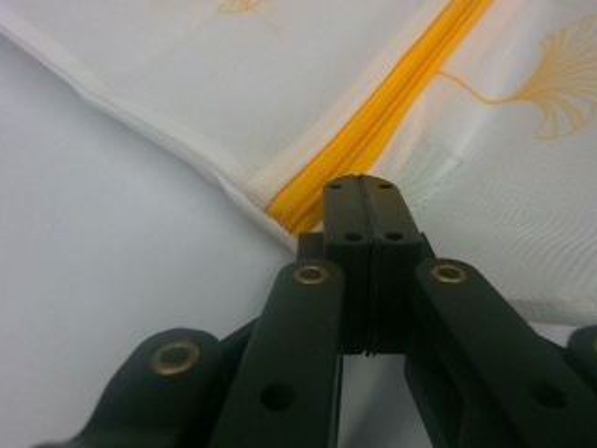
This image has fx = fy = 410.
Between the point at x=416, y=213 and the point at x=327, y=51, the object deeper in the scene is the point at x=327, y=51.
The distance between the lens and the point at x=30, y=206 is thirteen centimetres.
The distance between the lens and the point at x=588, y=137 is twelve centimetres.
